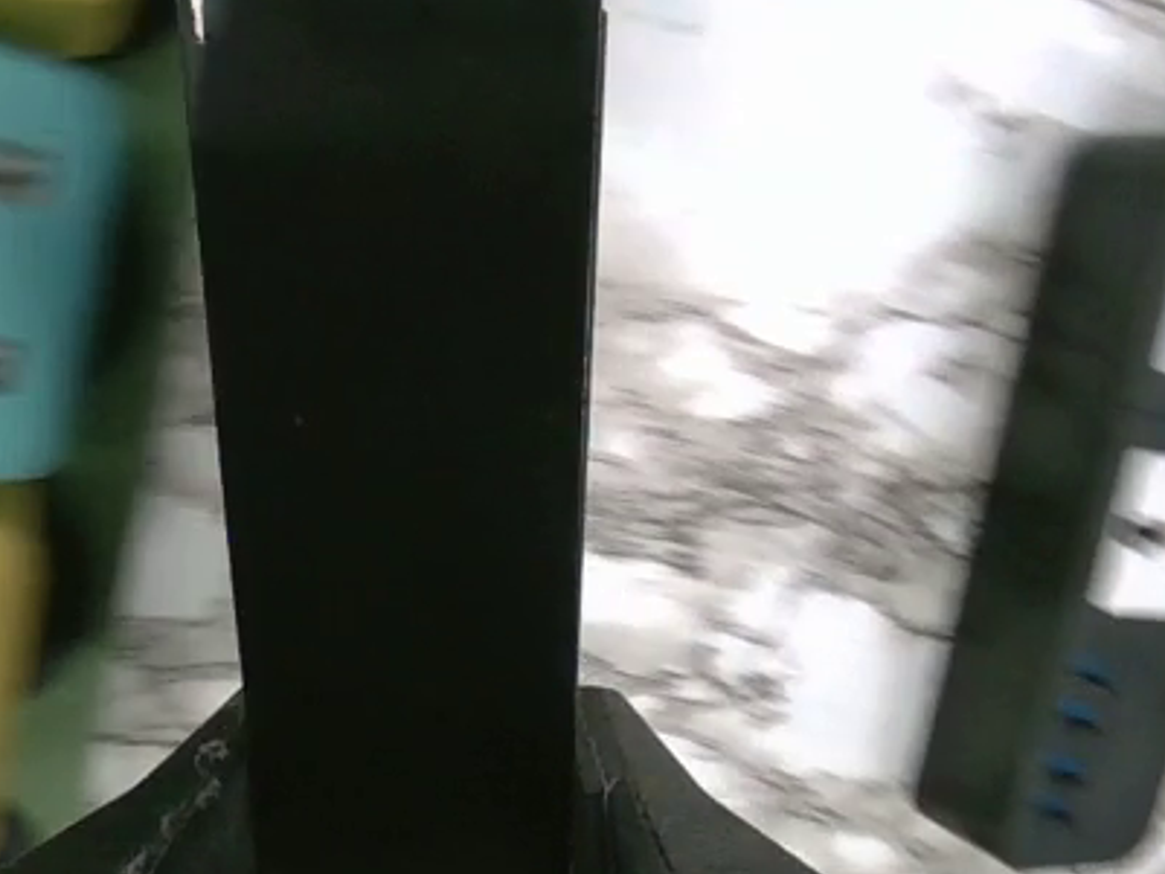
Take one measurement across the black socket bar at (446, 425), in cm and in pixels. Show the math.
Physical span ≈ 3.0 cm
Endpoints: (219, 425), (585, 425)
Apparent span = 585 - 219 = 366 px
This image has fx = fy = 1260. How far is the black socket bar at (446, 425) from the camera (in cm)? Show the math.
Depth = focal length * physical span / apparent span = 1260 * 3.0 / 366 = 10.3 cm
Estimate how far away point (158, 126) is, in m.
0.17
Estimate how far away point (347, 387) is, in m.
0.10
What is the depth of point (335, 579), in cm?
10.9
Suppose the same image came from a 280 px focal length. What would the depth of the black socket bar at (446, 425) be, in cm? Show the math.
Depth = focal length * physical span / apparent span = 280 * 3.0 / 366 = 2.3 cm
